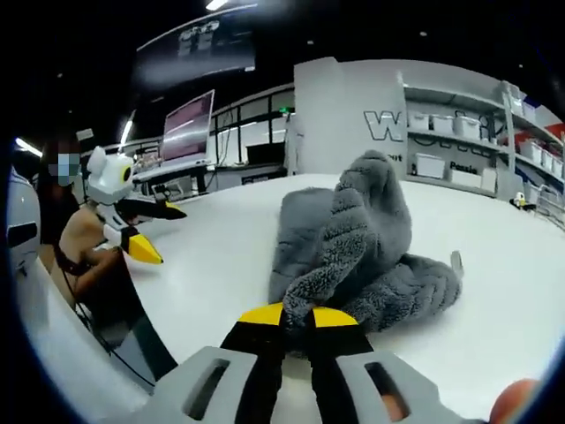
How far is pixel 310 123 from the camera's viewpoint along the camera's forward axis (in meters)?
2.621

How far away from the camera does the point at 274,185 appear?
0.750 metres

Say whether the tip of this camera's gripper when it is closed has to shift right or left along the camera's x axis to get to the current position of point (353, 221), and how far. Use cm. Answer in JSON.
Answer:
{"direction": "right", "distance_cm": 2.6}

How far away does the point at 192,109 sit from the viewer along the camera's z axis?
19.14 inches

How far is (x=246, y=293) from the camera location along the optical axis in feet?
0.526

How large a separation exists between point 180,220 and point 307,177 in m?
0.756

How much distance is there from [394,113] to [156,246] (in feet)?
9.368

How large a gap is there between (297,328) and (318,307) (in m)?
0.017

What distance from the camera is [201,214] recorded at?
16.02 inches

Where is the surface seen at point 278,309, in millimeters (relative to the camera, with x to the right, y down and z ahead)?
(-8, 50, 95)

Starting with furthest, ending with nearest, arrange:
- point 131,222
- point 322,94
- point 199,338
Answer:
point 322,94, point 131,222, point 199,338

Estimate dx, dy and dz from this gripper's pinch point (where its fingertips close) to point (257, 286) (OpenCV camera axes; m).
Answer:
(-0.045, 0.009, 0.043)

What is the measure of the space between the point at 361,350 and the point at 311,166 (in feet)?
9.643

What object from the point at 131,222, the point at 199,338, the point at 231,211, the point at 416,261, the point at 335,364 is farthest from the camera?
the point at 231,211

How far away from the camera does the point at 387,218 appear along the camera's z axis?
129 mm

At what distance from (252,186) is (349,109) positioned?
2370 millimetres

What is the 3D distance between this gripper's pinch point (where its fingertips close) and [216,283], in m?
0.100

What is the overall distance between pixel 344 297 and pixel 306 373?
0.058 metres

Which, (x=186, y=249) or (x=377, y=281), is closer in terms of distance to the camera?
(x=377, y=281)

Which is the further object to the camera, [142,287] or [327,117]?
[327,117]

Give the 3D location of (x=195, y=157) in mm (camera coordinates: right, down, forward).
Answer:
(-317, -203, 529)

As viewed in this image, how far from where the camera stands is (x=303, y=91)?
8.145 ft

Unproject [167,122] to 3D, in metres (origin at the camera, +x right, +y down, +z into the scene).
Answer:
(-0.501, -0.390, 0.548)

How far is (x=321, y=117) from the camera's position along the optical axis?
2528 mm

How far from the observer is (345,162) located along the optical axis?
2.604 meters

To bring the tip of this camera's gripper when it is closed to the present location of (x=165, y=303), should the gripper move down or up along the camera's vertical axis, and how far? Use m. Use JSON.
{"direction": "down", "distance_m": 0.024}

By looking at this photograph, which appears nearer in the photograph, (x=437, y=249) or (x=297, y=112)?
(x=437, y=249)
